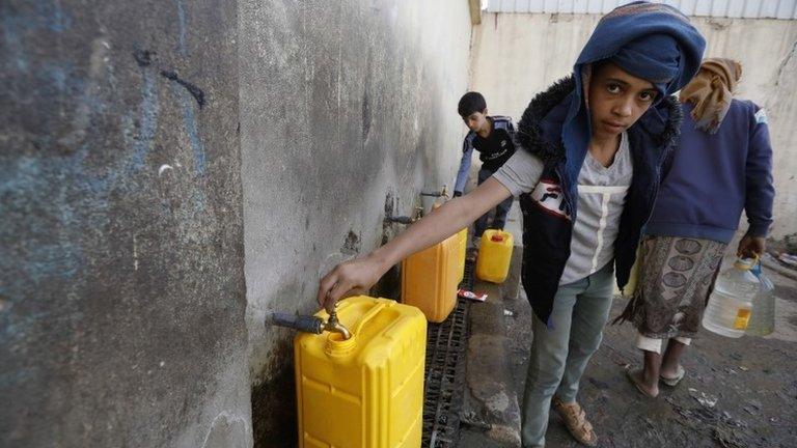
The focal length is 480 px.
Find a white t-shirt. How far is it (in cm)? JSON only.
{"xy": [589, 204], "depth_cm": 119.6}
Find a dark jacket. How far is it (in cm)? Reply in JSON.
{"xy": [566, 205], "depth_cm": 116.1}
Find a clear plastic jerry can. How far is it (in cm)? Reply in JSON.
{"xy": [732, 300], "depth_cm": 194.6}
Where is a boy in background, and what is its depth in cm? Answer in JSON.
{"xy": [488, 150], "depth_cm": 290.5}
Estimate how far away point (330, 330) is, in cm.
97.3
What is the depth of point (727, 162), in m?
1.52
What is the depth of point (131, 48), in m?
0.57
